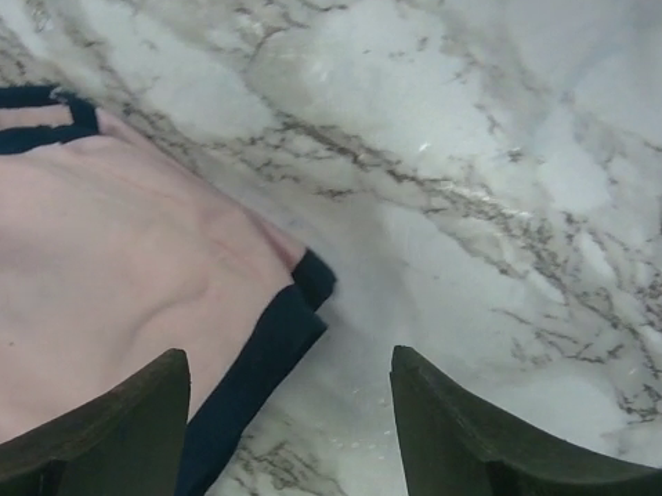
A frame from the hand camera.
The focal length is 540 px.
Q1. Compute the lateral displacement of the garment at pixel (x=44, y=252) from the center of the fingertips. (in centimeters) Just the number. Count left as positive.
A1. 9.2

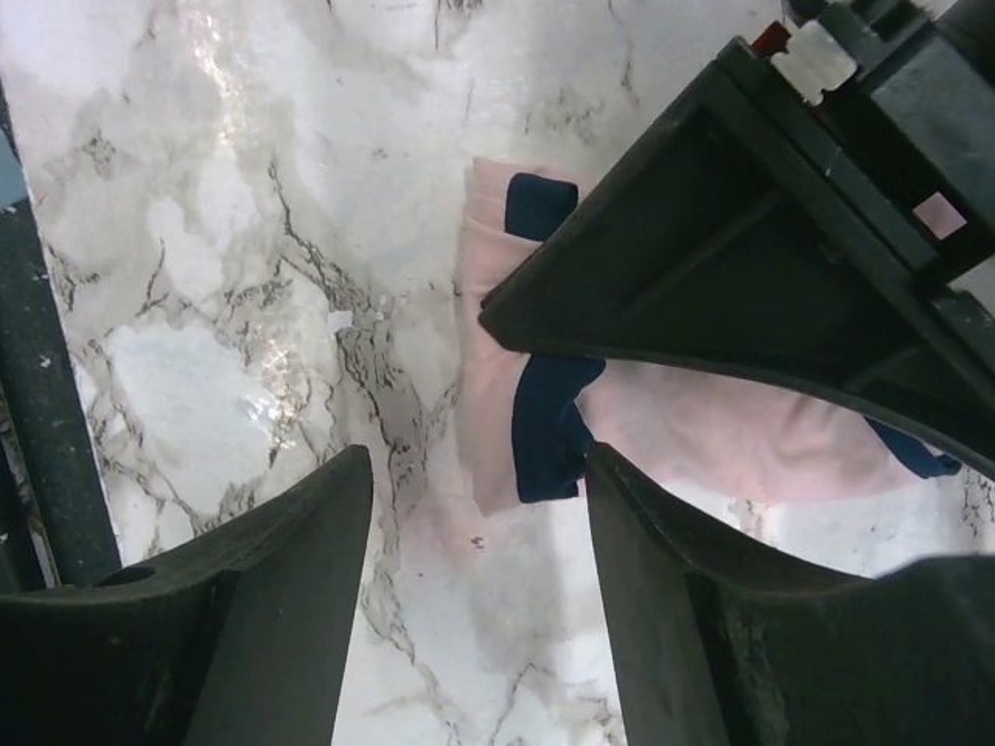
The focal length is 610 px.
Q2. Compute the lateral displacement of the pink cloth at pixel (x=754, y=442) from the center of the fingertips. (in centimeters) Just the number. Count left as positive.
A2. -8.2

